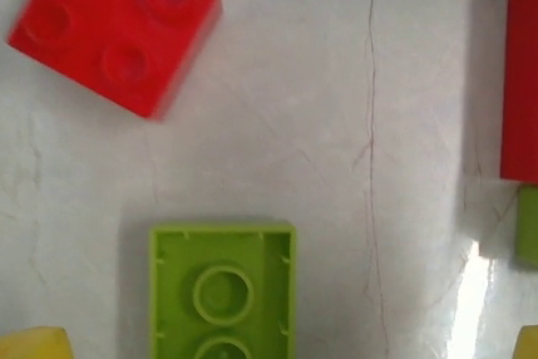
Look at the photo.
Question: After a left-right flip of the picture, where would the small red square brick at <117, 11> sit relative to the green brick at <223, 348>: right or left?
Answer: right

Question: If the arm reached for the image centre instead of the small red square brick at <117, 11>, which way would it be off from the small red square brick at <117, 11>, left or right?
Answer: right

